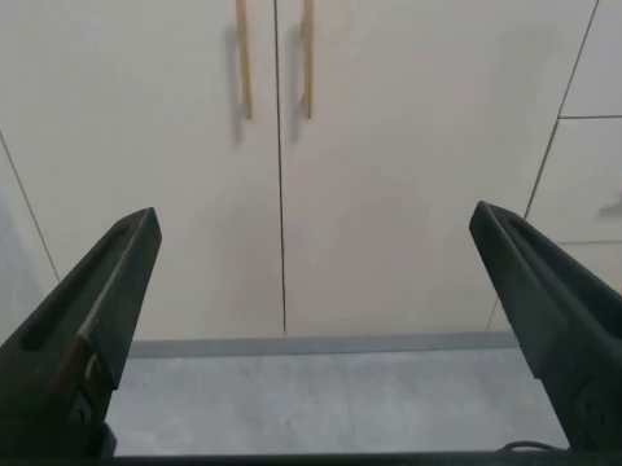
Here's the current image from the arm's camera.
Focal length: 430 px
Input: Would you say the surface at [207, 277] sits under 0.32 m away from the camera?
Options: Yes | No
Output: No
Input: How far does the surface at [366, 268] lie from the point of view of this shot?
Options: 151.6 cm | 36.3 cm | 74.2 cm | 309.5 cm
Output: 74.2 cm
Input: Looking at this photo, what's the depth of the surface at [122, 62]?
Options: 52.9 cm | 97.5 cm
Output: 52.9 cm
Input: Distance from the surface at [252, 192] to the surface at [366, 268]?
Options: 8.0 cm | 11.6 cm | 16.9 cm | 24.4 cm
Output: 24.4 cm
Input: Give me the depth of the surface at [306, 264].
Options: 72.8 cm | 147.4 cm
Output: 72.8 cm
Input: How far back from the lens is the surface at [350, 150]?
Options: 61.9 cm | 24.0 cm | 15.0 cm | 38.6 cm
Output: 61.9 cm
